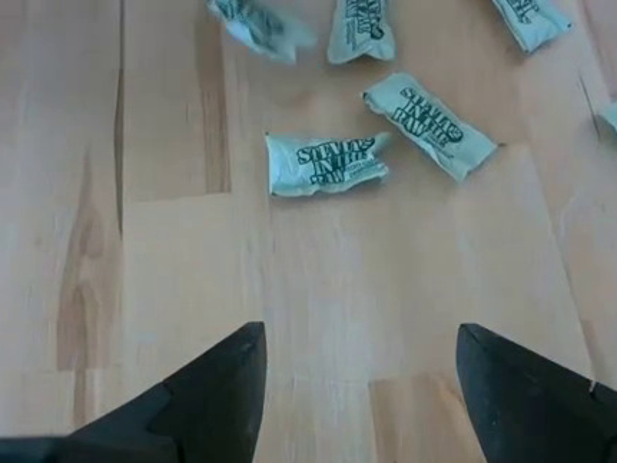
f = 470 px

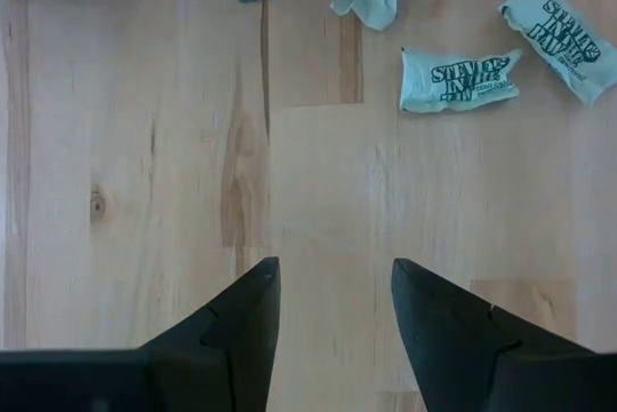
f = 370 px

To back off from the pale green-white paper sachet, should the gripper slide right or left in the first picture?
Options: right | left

left

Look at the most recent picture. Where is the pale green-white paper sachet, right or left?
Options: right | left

right

